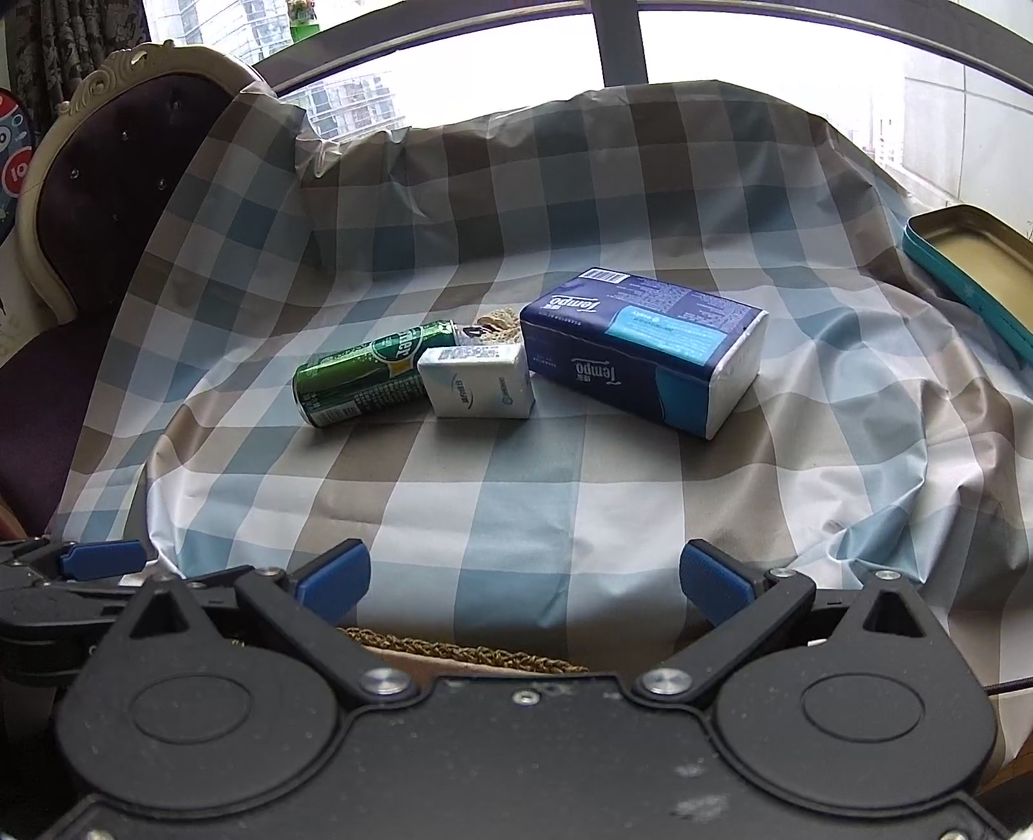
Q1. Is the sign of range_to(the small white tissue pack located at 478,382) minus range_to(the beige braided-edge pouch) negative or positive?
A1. positive

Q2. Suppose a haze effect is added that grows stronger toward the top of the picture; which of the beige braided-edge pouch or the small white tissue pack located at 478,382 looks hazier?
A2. the small white tissue pack

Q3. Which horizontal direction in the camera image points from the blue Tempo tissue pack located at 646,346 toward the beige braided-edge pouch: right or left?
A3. left

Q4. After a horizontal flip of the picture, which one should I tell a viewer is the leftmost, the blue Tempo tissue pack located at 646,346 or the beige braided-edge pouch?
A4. the blue Tempo tissue pack

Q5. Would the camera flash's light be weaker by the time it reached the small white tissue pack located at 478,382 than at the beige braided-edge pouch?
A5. yes

